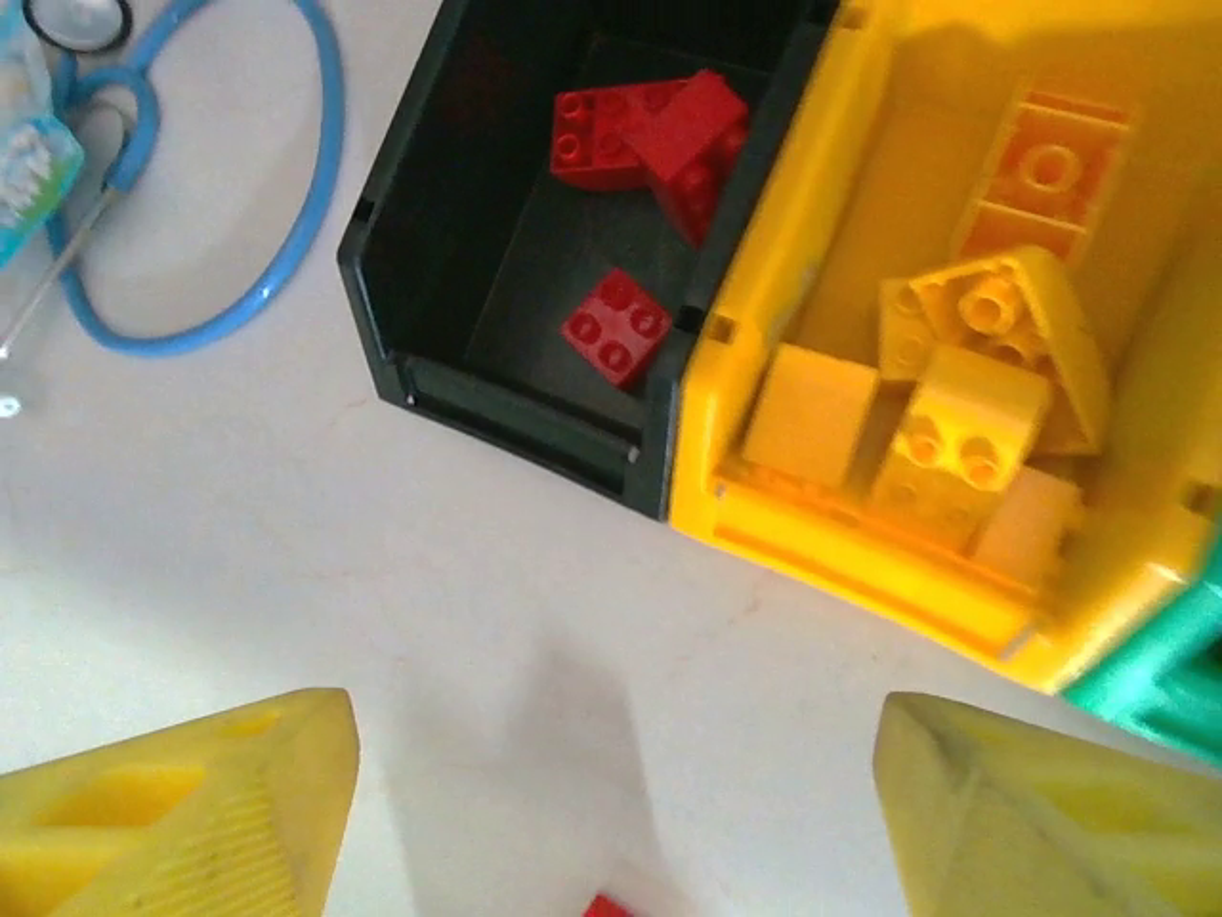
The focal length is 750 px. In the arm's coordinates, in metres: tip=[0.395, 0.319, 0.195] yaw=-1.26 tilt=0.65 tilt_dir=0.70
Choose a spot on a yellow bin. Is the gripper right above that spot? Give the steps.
Yellow bin: pixel (802, 249)
Where the gripper would land: (755, 616)
Error right in the image ≈ 0.021 m
Error up in the image ≈ 0.108 m
Image right, in the arm's axes = (cos(yaw), sin(yaw)) = (cos(-1.26), sin(-1.26)) = (0.306, -0.952)
Image up, in the arm's axes = (-sin(yaw), cos(yaw)) = (0.952, 0.306)
Move = error right × image right + error up × image up = 0.021 × (0.306, -0.952) + 0.108 × (0.952, 0.306) = (0.109, 0.013) m
New position = tip + move = (0.395, 0.319) + (0.109, 0.013) = (0.504, 0.332) m
Distance to move = √(0.109² + 0.013²) = 0.110 m
Lined up (within 0.02 m)? 0.110 ≥ 0.02, so no
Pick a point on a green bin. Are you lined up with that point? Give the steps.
Green bin: pixel (1165, 669)
Where the gripper would land: (755, 616)
Error right in the image ≈ 0.105 m
Error up in the image ≈ -0.005 m
Image right, in the arm's axes = (cos(yaw), sin(yaw)) = (cos(-1.26), sin(-1.26)) = (0.306, -0.952)
Image up, in the arm's axes = (-sin(yaw), cos(yaw)) = (0.952, 0.306)
Move = error right × image right + error up × image up = 0.105 × (0.306, -0.952) + (-0.005) × (0.952, 0.306) = (0.027, -0.101) m
New position = tip + move = (0.395, 0.319) + (0.027, -0.101) = (0.422, 0.218) m
Distance to move = √(0.027² + (-0.101)²) = 0.105 m
Lined up (within 0.02 m)? 0.105 ≥ 0.02, so no
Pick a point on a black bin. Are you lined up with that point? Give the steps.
Black bin: pixel (411, 287)
Where the gripper would land: (755, 616)
Error right in the image ≈ -0.111 m
Error up in the image ≈ 0.112 m
Image right, in the arm's axes = (cos(yaw), sin(yaw)) = (cos(-1.26), sin(-1.26)) = (0.306, -0.952)
Image up, in the arm's axes = (-sin(yaw), cos(yaw)) = (0.952, 0.306)
Move = error right × image right + error up × image up = -0.111 × (0.306, -0.952) + 0.112 × (0.952, 0.306) = (0.073, 0.140) m
New position = tip + move = (0.395, 0.319) + (0.073, 0.140) = (0.468, 0.459) m
Distance to move = √(0.073² + 0.140²) = 0.158 m
Lined up (within 0.02 m)? 0.158 ≥ 0.02, so no
